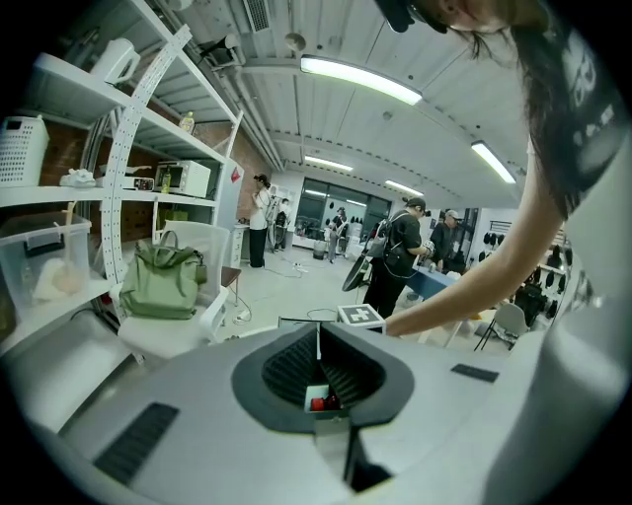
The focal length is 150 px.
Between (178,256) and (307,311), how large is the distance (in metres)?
1.39

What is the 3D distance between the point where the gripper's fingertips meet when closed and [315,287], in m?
2.28

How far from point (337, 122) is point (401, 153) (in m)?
1.46

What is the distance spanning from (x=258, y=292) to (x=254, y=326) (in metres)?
0.63

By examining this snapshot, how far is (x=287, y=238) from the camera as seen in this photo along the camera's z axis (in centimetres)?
421.9

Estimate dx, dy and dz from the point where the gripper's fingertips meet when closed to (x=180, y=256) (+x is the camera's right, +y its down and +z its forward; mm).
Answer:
(-734, -17, 524)

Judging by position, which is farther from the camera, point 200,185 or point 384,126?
point 384,126

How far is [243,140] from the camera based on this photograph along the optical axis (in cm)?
232.4

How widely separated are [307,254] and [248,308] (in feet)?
9.50

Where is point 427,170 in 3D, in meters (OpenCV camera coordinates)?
(2.575, -1.867, 2.760)

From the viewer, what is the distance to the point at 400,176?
329.3 centimetres

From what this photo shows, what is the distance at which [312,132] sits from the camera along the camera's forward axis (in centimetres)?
262.7

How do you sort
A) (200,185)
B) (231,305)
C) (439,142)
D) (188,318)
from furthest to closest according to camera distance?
(439,142), (231,305), (200,185), (188,318)

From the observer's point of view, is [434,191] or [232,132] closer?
[232,132]

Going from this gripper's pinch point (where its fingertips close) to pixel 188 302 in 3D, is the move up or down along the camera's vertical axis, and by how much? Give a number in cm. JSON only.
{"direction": "down", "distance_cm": 20.2}

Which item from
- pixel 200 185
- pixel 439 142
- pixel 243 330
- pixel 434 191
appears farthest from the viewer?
pixel 434 191

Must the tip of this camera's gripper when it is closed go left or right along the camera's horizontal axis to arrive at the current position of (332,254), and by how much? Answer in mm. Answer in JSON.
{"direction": "right", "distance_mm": 419}

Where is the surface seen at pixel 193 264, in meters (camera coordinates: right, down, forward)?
(-0.666, 0.080, 0.671)

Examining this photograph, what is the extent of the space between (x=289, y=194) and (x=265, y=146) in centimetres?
166.1

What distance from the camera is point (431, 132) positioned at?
161.3cm

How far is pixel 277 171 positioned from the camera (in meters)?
4.25

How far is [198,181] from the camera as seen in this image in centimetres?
94.1

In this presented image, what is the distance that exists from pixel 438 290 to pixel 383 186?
4.08 m

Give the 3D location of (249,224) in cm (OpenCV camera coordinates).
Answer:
(-116.1, -44.7, 244.2)

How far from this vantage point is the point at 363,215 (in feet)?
14.47

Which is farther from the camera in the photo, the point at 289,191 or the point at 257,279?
the point at 289,191

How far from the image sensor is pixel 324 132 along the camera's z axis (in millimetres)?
2552
